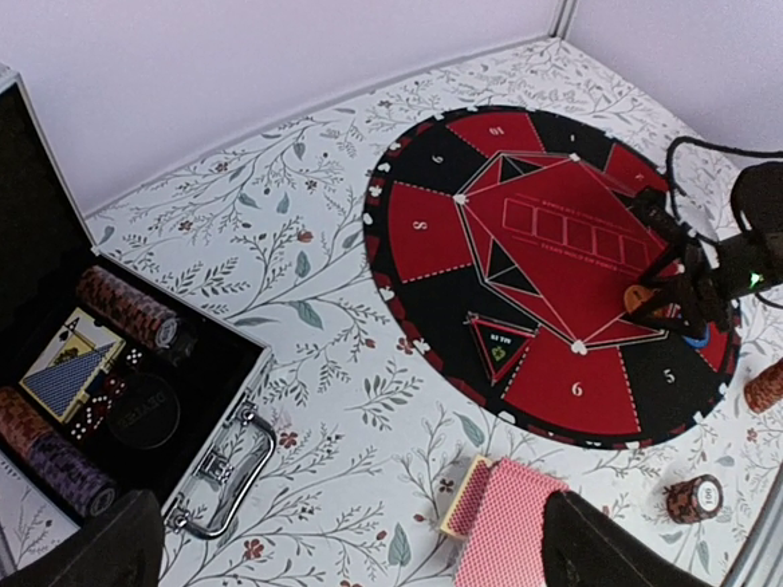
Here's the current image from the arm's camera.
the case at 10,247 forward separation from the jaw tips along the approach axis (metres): 0.210
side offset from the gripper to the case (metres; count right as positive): -0.265
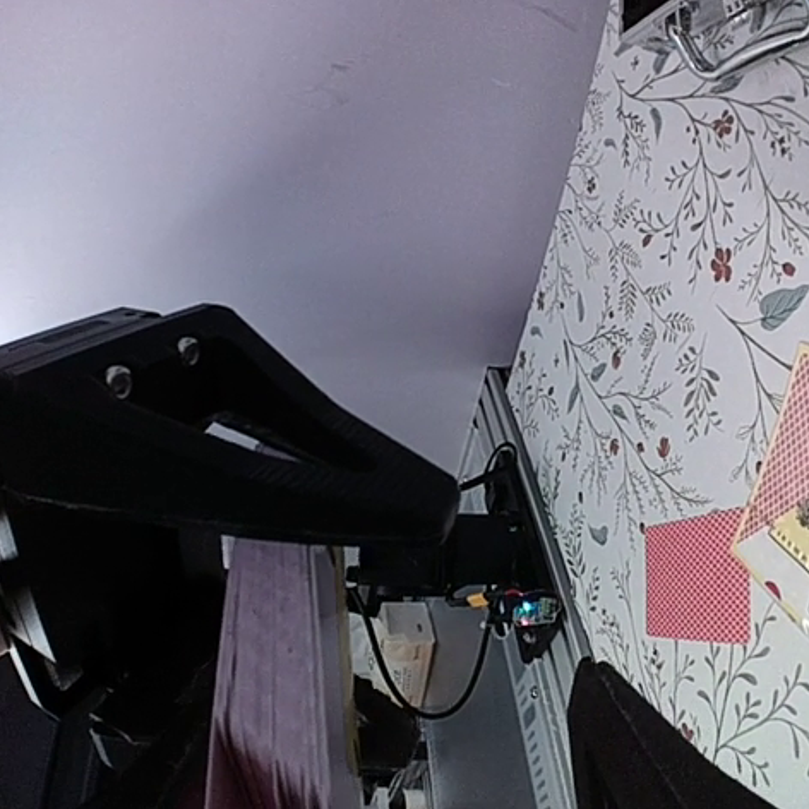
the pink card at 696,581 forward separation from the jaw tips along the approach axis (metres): 0.131
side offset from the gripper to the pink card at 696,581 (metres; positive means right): 0.143
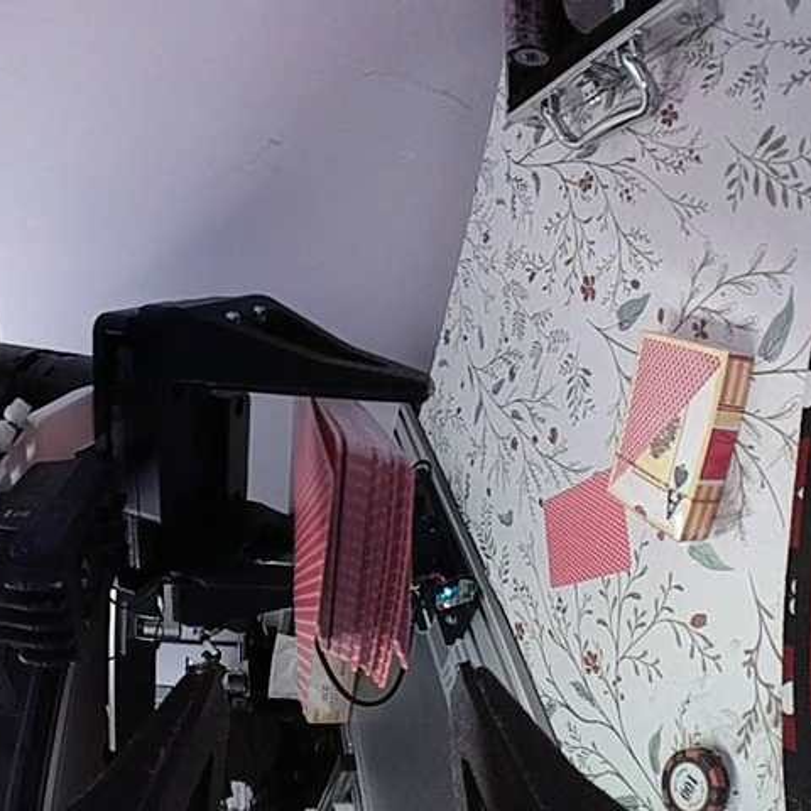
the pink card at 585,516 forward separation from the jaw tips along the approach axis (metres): 0.210
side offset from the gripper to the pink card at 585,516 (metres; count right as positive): 0.163
